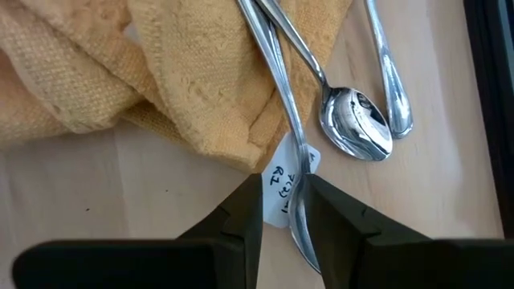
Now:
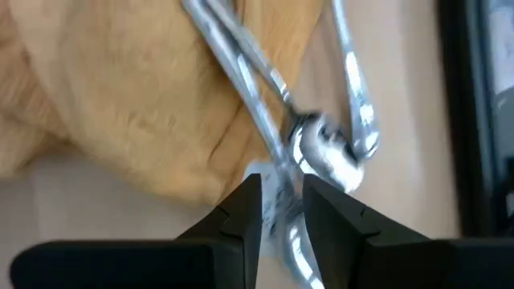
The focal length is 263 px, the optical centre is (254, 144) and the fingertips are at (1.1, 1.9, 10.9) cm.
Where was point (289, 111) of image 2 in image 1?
[323, 84]
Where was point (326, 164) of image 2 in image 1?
[357, 128]
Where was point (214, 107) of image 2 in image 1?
[254, 86]
